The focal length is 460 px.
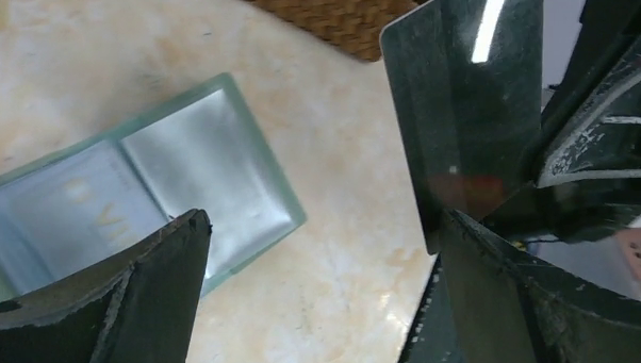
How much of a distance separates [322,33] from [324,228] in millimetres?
161

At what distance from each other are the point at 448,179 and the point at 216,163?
15.0 cm

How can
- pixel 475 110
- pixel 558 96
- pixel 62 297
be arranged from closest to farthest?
pixel 62 297
pixel 475 110
pixel 558 96

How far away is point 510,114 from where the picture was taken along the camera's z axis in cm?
14.6

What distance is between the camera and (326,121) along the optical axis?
37.0 centimetres

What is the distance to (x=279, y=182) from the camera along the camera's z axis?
0.273 m

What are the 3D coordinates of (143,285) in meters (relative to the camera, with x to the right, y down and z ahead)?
(-0.037, 0.021, 0.096)

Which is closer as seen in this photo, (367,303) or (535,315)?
(535,315)

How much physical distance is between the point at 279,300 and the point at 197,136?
11.7 cm

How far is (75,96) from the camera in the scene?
238mm

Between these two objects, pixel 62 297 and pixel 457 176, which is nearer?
pixel 62 297

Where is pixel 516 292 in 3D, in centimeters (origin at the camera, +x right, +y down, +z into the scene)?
(3.8, 2.2, 9.0)

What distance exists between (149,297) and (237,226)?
0.539 feet

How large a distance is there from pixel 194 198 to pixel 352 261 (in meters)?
0.144

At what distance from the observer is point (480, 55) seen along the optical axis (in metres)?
0.128

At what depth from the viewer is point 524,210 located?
1.492 feet

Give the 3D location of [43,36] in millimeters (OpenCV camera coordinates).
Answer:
(-144, -75, 234)

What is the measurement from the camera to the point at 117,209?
0.740ft

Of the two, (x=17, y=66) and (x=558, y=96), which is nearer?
(x=558, y=96)

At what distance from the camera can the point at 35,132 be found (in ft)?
0.726

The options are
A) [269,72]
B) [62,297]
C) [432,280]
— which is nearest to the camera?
[62,297]

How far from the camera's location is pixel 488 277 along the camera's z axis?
0.106m

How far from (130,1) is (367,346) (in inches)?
11.10
